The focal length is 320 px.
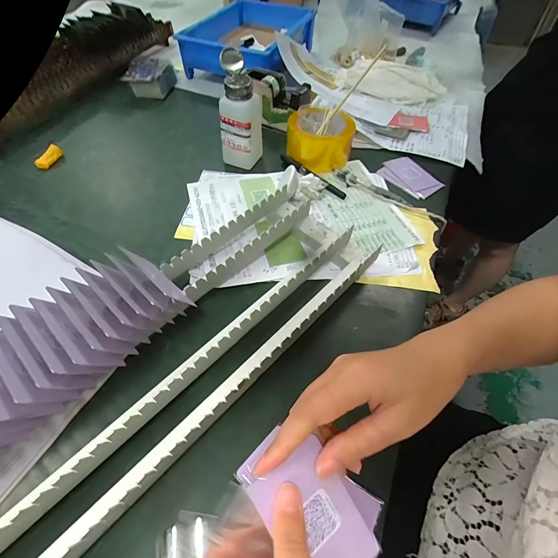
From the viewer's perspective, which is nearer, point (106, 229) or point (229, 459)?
point (229, 459)

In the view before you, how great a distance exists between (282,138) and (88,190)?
1.083 feet

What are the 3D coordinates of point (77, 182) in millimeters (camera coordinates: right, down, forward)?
(-315, -150, 493)

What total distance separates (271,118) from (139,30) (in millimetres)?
413

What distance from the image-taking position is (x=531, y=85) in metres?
0.719

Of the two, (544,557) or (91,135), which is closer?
(544,557)

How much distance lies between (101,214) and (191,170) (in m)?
0.156

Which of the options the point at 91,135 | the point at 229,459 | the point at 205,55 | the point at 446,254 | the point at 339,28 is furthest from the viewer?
the point at 446,254

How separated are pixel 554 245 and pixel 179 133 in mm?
1590

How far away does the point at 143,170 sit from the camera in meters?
0.509

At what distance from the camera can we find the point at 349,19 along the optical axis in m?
0.737

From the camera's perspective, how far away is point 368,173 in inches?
20.52

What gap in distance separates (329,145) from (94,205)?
36.1 cm

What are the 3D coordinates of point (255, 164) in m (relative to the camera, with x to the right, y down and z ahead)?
(-0.039, -0.190, 0.526)

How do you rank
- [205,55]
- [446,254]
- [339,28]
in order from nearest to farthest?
[205,55] → [339,28] → [446,254]

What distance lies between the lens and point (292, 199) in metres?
0.476

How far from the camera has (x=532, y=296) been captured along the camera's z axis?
312mm

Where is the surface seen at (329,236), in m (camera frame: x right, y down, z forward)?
(0.066, -0.056, 0.414)

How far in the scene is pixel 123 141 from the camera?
555 mm

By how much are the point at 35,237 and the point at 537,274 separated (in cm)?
180.1

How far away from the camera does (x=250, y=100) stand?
1.464ft

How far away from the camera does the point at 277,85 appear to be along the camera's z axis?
54.6 cm

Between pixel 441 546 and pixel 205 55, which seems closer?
pixel 441 546
